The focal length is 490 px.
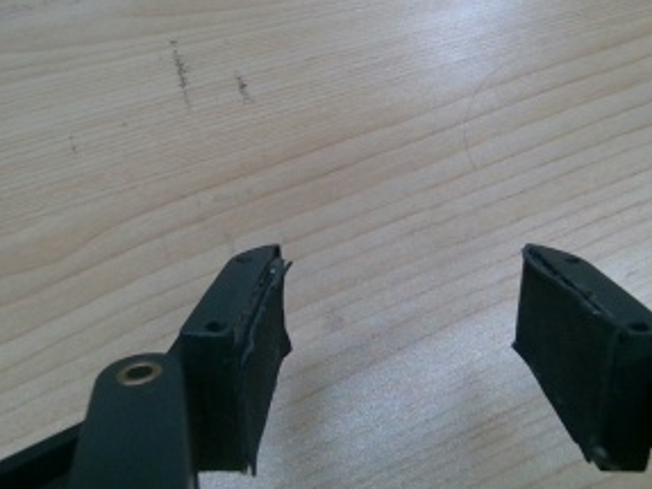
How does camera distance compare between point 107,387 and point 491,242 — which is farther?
point 491,242

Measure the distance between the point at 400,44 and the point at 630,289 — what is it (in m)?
0.123

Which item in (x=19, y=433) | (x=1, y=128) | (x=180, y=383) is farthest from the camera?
(x=1, y=128)

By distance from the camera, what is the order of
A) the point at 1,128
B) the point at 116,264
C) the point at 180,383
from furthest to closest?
the point at 1,128, the point at 116,264, the point at 180,383

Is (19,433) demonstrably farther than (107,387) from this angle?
Yes

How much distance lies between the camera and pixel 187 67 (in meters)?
0.196

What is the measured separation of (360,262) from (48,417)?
92mm

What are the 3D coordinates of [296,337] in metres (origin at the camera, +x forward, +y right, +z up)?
(0.135, -0.008, -0.025)

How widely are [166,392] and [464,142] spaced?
0.440 feet

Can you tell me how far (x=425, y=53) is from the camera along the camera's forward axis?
0.625ft

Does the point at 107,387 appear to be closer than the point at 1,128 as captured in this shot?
Yes

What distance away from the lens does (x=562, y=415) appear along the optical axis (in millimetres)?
82

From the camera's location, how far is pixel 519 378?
124 millimetres

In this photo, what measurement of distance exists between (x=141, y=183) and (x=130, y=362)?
0.361 ft

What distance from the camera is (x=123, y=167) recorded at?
0.172m

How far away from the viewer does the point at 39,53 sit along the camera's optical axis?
207 mm

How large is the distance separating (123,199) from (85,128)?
39 mm

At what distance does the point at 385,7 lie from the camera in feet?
0.679

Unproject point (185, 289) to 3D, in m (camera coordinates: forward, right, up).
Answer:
(0.145, -0.041, -0.013)

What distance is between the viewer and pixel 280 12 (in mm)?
210

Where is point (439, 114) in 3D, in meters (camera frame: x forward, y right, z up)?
(0.174, 0.040, 0.046)

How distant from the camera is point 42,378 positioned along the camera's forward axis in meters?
0.135

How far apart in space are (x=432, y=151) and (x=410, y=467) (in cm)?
9.9
